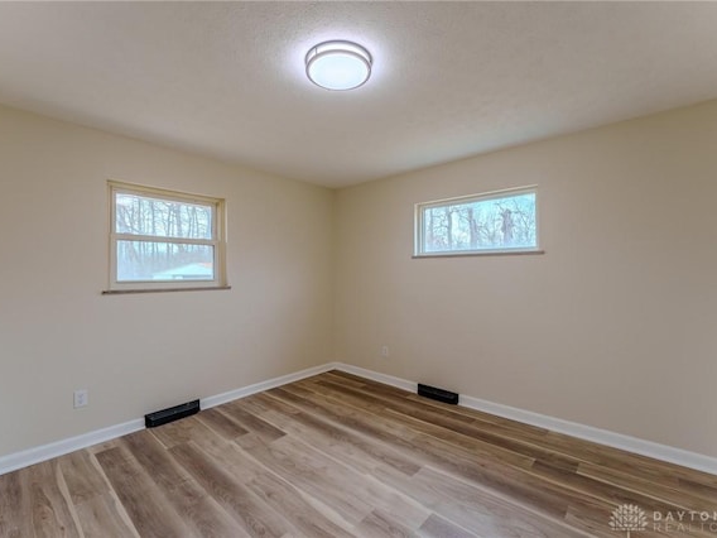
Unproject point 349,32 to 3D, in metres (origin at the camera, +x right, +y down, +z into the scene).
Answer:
(-0.05, -1.10, 1.57)

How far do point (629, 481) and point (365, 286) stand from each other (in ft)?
9.28

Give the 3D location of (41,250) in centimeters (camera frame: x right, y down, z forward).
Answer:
(-222, -13, 226)

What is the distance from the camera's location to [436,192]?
3.56 m

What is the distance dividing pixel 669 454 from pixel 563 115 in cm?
243

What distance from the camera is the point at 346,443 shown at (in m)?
2.55

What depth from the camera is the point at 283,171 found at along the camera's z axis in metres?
3.73

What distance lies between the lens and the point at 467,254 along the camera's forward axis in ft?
11.0

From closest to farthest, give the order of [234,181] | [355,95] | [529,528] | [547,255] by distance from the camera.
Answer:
[529,528]
[355,95]
[547,255]
[234,181]

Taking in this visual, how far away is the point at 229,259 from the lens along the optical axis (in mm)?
3392

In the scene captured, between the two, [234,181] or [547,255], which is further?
[234,181]

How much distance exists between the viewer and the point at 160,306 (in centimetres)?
290

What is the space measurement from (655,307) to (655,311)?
1.0 inches

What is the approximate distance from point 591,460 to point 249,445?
7.93 feet

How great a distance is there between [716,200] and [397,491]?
8.89 feet

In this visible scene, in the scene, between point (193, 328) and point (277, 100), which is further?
point (193, 328)

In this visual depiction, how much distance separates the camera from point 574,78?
6.53 feet

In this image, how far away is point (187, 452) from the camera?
237cm

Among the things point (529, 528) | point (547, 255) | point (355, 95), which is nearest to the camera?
point (529, 528)

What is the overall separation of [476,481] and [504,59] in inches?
96.0

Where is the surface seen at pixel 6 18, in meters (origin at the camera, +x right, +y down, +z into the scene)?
(-1.55, -1.10, 1.42)

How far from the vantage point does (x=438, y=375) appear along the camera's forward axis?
139 inches

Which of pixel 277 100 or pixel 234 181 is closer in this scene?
pixel 277 100
